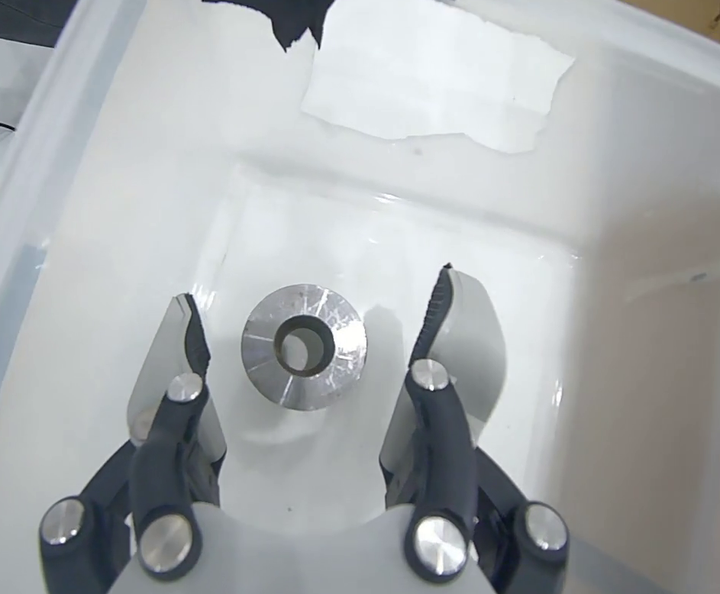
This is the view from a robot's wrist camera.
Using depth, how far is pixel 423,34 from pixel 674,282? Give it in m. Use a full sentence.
The distance of pixel 423,34 from pixel 674,282 is about 0.122 m.
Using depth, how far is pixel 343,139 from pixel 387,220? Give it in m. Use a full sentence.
The distance of pixel 343,139 from pixel 387,220 is about 0.044 m.
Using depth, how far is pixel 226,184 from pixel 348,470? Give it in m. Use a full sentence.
The distance of pixel 226,184 from pixel 348,470 is about 0.139 m.
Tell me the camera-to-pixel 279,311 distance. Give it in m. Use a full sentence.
The camera is separated from pixel 279,311 by 0.110 m.
